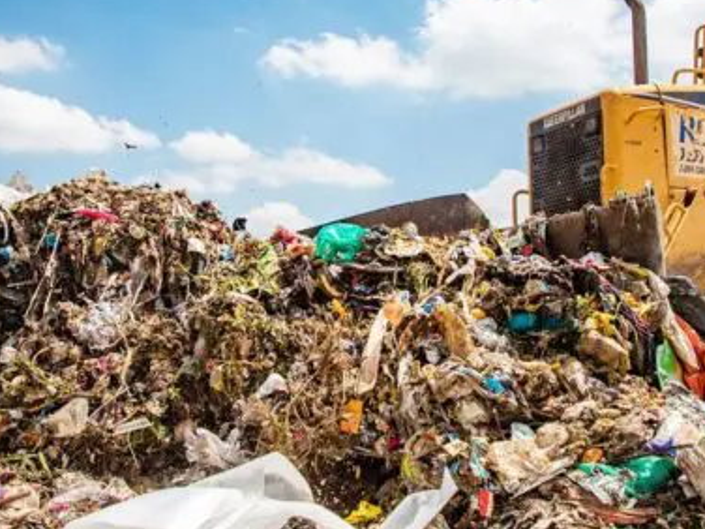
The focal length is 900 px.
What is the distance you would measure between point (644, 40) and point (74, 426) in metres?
4.90

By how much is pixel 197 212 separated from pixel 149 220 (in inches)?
18.7

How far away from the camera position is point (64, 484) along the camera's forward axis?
391 cm

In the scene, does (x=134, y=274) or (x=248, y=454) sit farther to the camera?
(x=134, y=274)

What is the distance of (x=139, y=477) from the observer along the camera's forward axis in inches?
161

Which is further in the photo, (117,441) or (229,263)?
(229,263)

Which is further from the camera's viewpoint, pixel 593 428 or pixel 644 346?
pixel 644 346

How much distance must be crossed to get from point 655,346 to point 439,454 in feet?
4.54

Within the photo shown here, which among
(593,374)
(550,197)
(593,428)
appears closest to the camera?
(593,428)

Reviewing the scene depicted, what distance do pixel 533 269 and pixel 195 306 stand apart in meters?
1.72

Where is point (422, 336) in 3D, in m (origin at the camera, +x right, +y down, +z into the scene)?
(0.31, 0.32, 3.95)

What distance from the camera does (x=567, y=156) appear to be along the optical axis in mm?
6006

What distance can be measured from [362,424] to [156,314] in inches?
64.4

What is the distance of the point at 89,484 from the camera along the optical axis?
3873 millimetres

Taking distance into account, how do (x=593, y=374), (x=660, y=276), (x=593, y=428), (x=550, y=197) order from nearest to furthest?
(x=593, y=428), (x=593, y=374), (x=660, y=276), (x=550, y=197)

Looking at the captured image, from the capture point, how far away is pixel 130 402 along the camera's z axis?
4.29 metres

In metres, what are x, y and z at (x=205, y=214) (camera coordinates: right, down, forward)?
(-0.98, -0.33, 6.04)

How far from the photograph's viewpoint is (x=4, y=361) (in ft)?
15.6

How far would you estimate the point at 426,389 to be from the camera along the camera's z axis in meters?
3.57

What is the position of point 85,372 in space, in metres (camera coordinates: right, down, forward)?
(-1.32, 0.54, 4.52)

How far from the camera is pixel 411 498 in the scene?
9.94ft

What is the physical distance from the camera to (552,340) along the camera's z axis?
4.03 metres

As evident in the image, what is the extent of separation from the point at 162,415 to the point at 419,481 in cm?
147
